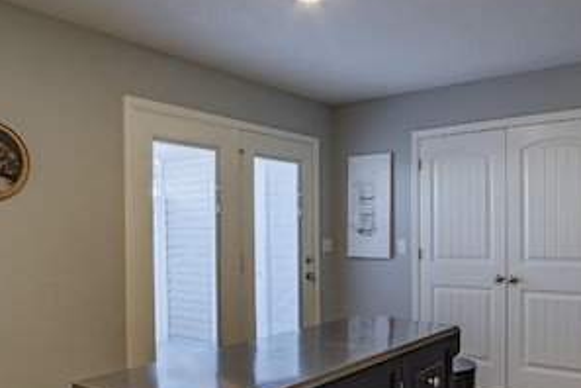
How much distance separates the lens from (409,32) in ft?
10.1

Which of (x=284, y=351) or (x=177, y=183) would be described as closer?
(x=284, y=351)

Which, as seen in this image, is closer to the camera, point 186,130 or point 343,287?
point 186,130

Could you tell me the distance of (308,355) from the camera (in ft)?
5.18

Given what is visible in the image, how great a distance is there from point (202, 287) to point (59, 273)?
0.95 meters

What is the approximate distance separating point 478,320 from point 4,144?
3299 millimetres

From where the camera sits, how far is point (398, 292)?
4394 mm

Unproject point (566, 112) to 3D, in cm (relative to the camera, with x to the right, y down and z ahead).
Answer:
(200, -59, 346)

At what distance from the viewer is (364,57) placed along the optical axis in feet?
11.8

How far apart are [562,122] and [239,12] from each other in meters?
2.31

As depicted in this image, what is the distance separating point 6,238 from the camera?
2976 mm

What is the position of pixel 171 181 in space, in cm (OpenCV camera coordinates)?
(-75, -7, 367)

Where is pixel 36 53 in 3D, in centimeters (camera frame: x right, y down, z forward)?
(-131, -73, 316)

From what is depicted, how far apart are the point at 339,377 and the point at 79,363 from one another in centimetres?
223

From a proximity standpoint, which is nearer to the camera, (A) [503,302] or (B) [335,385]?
(B) [335,385]

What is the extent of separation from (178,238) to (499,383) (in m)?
2.64

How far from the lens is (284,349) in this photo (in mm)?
1686

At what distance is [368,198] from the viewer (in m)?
4.62

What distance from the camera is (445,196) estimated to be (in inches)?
161

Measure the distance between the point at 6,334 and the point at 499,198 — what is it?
10.7 ft

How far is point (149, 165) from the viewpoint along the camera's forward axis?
3.52 meters

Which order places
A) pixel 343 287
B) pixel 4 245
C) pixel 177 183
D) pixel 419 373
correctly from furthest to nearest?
pixel 343 287 > pixel 177 183 > pixel 4 245 > pixel 419 373

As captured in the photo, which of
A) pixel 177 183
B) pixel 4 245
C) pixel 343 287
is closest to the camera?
pixel 4 245
